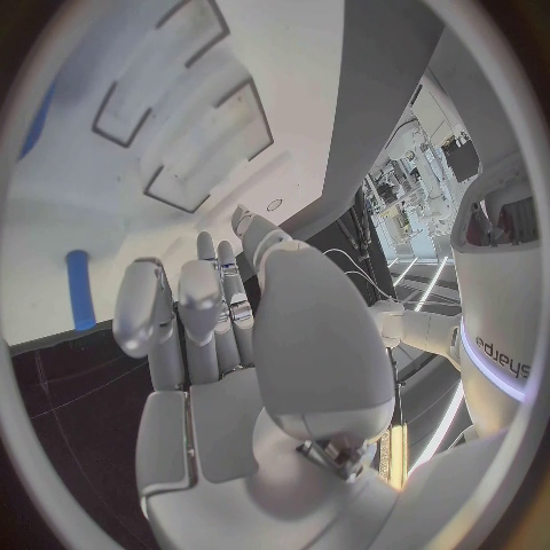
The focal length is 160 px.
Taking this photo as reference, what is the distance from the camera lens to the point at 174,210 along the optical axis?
0.106 metres

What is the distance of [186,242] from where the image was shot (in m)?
0.154

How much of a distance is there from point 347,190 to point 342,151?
207 millimetres

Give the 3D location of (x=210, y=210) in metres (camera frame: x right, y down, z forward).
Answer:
(-0.055, -0.047, 0.132)

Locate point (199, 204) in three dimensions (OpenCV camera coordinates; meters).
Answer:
(-0.047, -0.038, 0.094)

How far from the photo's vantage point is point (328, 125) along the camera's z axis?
0.111m

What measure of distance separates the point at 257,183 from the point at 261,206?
0.145 ft

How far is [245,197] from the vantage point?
0.145m

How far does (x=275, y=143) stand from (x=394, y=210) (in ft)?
11.862

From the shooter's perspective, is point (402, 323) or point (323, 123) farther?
point (402, 323)

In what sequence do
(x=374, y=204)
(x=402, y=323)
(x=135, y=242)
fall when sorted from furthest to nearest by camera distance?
(x=374, y=204), (x=402, y=323), (x=135, y=242)

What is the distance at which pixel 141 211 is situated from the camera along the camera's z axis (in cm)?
8.3

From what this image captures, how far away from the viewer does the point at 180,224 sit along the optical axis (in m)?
0.124

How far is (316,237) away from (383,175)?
3.250 meters

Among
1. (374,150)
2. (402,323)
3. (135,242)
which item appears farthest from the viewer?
(402,323)

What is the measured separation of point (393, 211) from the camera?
249.5 cm

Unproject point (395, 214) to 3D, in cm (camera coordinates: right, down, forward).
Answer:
(261.1, -99.2, 250.3)

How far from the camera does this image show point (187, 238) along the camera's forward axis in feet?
0.492

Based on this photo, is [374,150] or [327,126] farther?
[374,150]

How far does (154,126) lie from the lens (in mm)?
41

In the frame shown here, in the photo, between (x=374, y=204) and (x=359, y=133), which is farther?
(x=374, y=204)

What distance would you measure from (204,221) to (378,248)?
139.2cm

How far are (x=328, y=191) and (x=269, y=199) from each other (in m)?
0.160
